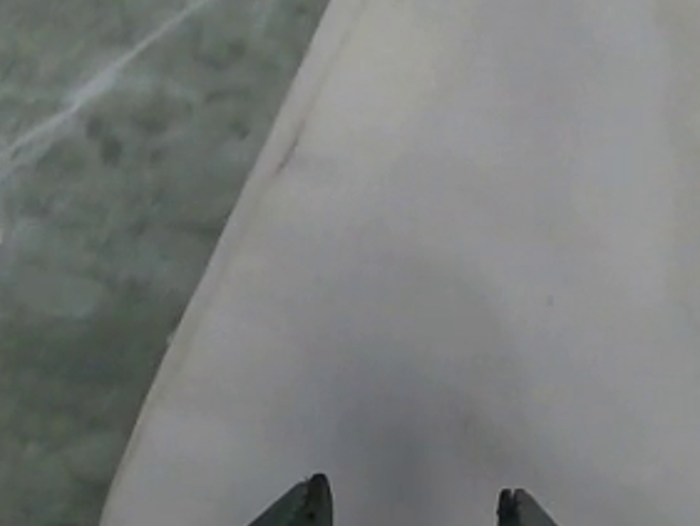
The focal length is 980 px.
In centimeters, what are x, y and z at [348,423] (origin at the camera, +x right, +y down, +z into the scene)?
(0.0, 3.4, 20.6)

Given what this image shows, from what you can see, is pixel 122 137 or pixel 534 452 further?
pixel 534 452

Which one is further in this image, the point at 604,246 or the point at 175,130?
the point at 604,246

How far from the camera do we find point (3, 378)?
190 mm

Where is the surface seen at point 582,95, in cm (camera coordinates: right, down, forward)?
(4.8, -3.4, 20.1)

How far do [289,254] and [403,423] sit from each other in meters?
0.04

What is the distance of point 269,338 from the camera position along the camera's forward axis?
7.82 inches

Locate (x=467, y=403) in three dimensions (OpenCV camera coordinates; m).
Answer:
(0.026, 0.031, 0.210)

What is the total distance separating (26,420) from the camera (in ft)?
0.63

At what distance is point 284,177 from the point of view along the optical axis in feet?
0.63

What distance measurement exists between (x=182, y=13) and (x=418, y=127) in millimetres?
48

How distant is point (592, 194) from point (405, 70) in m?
0.05

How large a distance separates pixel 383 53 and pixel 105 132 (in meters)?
0.05

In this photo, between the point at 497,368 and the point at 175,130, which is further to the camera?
the point at 497,368

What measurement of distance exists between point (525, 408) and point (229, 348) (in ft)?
0.22

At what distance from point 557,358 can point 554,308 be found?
11 mm

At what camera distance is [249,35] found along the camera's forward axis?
187mm

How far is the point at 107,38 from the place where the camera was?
18.3 cm

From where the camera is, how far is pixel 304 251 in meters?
0.20

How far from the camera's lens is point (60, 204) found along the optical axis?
0.612 ft

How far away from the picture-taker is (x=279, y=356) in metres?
0.20
